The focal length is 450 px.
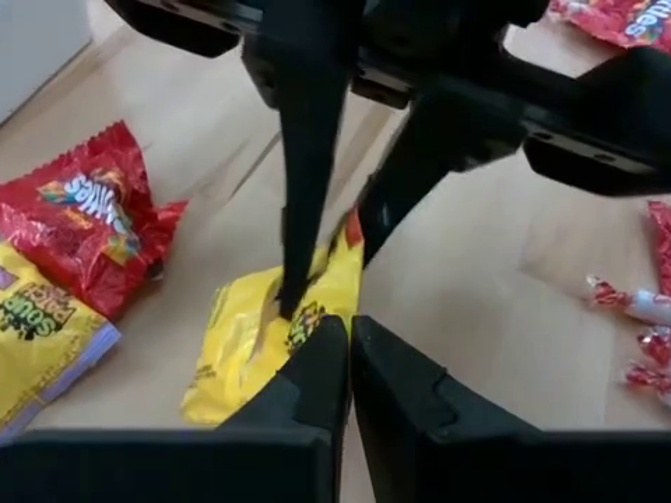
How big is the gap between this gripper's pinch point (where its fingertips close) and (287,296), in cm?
3.3

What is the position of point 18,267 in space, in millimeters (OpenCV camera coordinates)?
(-118, 6, 160)

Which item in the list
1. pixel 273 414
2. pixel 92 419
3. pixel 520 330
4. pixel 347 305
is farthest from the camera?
pixel 520 330

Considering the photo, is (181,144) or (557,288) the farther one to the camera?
(181,144)

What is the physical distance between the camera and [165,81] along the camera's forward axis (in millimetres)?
254

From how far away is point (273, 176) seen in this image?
0.726ft

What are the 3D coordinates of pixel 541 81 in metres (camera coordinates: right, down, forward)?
(0.054, -0.045, 0.122)

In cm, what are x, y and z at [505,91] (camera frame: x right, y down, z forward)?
(4.5, -4.2, 12.3)

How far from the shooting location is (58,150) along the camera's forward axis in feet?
0.708

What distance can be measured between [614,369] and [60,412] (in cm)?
20.6

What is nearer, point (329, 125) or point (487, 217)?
point (329, 125)

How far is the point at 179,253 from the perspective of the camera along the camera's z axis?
7.49 inches

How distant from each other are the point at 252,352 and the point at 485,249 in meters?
0.123

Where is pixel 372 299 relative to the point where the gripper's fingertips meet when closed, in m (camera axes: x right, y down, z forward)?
(0.012, 0.000, 0.078)

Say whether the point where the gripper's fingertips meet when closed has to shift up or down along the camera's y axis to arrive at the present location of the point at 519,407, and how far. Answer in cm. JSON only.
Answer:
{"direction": "down", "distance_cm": 3.7}

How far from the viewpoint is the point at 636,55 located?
11.4 centimetres

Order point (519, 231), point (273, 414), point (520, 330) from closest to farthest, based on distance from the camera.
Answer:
point (273, 414), point (520, 330), point (519, 231)

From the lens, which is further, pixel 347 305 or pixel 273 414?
pixel 347 305

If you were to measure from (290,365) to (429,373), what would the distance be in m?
0.024

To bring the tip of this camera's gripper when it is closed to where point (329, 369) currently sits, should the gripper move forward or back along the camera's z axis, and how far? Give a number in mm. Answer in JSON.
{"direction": "back", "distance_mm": 34}

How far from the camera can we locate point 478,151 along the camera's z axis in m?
0.126

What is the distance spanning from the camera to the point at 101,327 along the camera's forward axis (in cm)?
15.2

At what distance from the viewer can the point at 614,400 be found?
0.175m

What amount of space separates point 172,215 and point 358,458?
0.115m

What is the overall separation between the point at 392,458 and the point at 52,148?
0.737ft

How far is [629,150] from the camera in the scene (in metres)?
0.118

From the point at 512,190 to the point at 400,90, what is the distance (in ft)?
0.393
